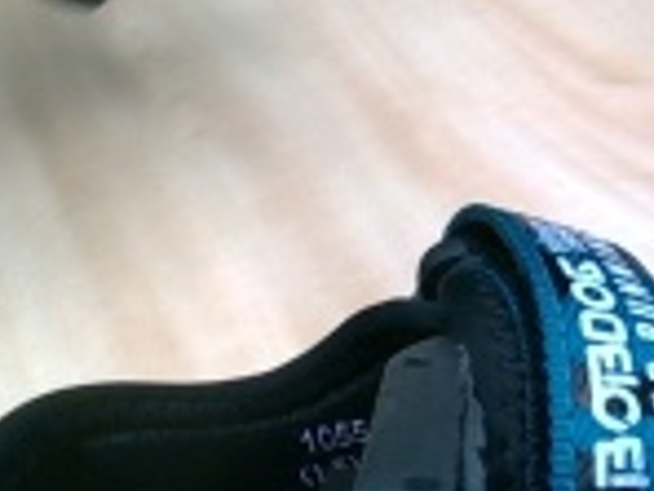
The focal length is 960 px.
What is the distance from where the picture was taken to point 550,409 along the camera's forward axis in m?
0.08

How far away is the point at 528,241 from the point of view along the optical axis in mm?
111

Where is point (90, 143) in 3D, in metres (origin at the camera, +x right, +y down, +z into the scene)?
(-0.069, -0.030, 0.314)

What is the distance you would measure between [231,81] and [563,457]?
0.26 metres

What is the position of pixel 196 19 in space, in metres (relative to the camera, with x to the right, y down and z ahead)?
(-0.043, -0.077, 0.356)

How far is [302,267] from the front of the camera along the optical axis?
0.860 ft

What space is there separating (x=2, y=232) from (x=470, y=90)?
0.469 feet

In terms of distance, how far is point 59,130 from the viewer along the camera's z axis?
321mm

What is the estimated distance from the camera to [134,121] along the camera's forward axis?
318 mm

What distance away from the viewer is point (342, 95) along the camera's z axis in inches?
12.33

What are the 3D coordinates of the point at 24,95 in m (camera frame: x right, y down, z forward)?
(-0.095, -0.047, 0.338)

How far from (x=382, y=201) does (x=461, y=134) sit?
3.5 cm

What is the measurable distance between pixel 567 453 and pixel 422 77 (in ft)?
0.80

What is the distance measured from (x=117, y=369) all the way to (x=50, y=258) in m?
0.05

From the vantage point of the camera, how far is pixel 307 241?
0.27 metres

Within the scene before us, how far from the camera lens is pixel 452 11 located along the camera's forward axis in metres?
0.34

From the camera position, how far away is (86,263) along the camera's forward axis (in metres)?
0.28

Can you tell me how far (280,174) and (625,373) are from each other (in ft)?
0.69
